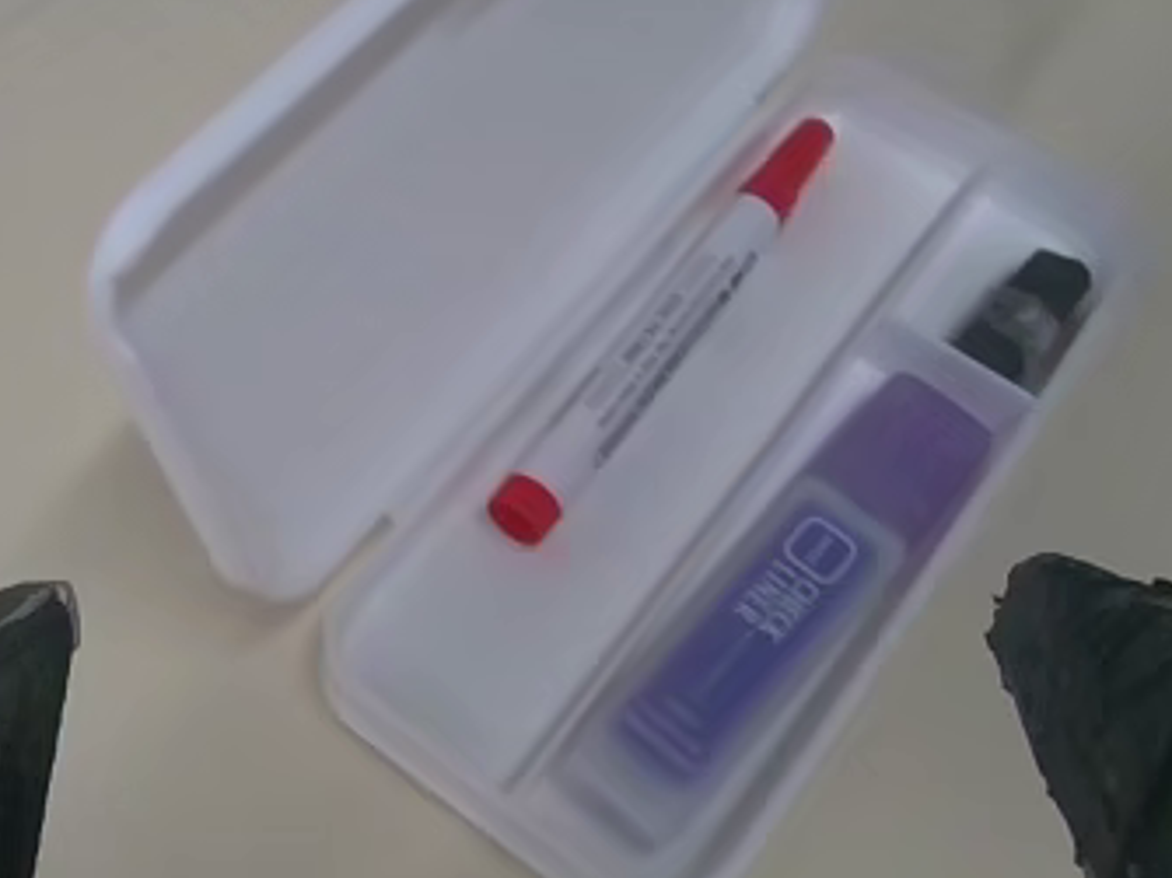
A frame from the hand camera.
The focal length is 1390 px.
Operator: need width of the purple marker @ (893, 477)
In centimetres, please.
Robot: around 2.3 centimetres
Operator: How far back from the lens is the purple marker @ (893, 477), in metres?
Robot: around 0.264 metres
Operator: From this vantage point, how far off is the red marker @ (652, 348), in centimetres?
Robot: around 28.3 centimetres
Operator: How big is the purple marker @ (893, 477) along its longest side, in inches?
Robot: around 4.2 inches
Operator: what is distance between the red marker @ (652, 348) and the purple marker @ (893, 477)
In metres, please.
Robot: around 0.054 metres
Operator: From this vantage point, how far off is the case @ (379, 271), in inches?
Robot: around 9.2 inches
